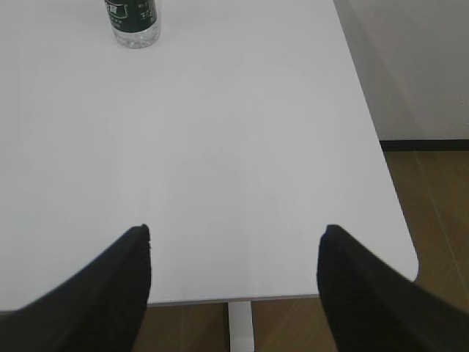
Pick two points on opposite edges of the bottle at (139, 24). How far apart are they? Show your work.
Real size ≈ 5.7 cm
Edges: (111, 24), (160, 24)
Apparent size = 160 - 111 = 49 px
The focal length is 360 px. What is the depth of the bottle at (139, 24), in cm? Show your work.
Distance from the camera = focal length · real size / apparent size = 360 · 5.7 / 49 = 41.9 cm
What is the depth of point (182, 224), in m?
0.341
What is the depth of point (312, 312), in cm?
96.8
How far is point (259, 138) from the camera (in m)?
0.399
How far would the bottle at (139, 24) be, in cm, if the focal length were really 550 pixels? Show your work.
Distance from the camera = focal length · real size / apparent size = 550 · 5.7 / 49 = 64.0 cm
